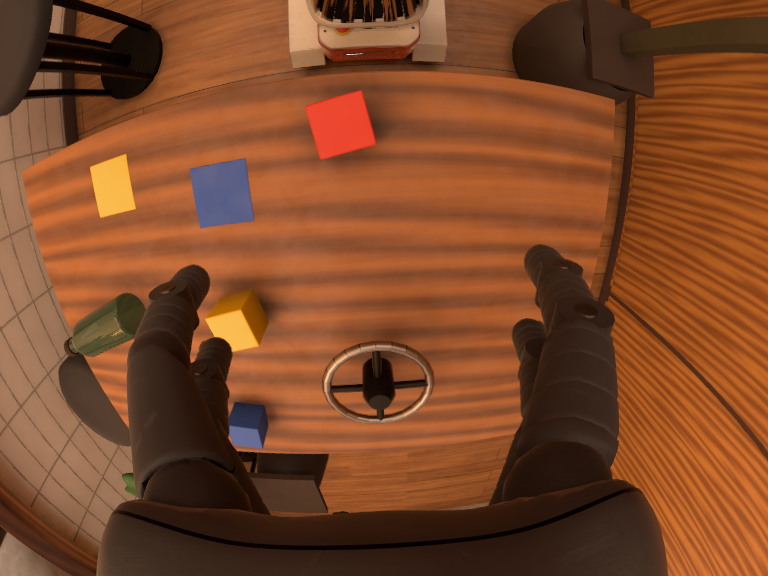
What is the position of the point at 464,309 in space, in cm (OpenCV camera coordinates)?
(10.8, 2.9, 42.9)

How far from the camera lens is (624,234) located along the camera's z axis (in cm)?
116.4

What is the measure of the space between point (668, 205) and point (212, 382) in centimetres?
141.5

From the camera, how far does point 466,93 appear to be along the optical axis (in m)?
0.306

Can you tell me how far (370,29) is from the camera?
684 mm

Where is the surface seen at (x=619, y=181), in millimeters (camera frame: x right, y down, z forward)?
(1048, -474, 1139)

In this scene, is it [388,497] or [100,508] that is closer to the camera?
[100,508]

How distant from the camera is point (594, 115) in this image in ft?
1.032

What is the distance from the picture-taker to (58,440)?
0.712 metres

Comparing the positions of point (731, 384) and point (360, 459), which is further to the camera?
point (360, 459)

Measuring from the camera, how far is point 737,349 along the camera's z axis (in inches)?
22.86

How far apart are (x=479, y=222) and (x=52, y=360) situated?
59.03 inches

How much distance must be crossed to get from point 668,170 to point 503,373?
110.4cm

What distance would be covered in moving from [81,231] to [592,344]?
572 millimetres

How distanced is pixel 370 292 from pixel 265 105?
25.5 centimetres

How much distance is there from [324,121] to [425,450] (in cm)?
196.5

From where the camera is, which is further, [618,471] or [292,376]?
[618,471]

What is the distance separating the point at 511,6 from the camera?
817mm

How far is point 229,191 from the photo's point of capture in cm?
33.7

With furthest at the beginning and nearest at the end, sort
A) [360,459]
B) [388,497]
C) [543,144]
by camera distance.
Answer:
1. [388,497]
2. [360,459]
3. [543,144]

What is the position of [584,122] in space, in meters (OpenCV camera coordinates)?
(0.251, -0.207, 0.319)

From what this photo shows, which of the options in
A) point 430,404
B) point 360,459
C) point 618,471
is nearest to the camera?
point 430,404

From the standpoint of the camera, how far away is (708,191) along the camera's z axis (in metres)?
0.669
